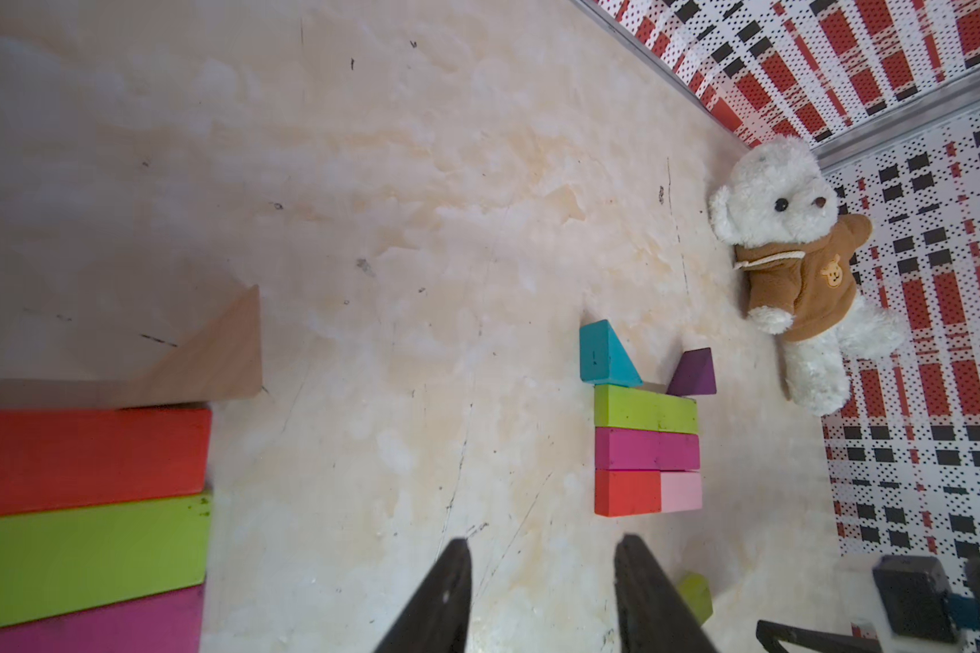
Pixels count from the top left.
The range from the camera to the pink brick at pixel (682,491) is 13in.
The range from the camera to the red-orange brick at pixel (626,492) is 11in.
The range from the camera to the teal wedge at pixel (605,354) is 11in.
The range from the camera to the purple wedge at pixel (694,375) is 14in.
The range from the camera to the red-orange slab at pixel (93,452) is 5in.
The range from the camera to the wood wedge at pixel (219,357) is 6in.
